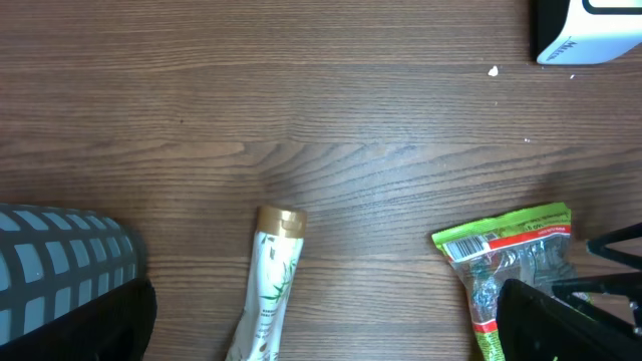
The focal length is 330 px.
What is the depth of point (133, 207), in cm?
34.9
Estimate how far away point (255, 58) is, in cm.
36.1
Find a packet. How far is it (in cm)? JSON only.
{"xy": [509, 246], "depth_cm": 33.2}
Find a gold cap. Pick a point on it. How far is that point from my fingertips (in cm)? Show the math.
Where the fingertips would meet: at (319, 296), depth ≈ 9.5 cm
Gold cap: at (282, 221), depth ≈ 30.3 cm
Forward = object depth - fingertip depth = 30.3 - 9.5 = 20.8 cm
Right of the fingertips ≈ -3.7 cm
Down from the fingertips ≈ 0.3 cm
Total distance = √(forward² + right² + down²) = √(20.8² + (-3.7)² + 0.3²) = 21.1 cm
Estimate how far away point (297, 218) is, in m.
0.314
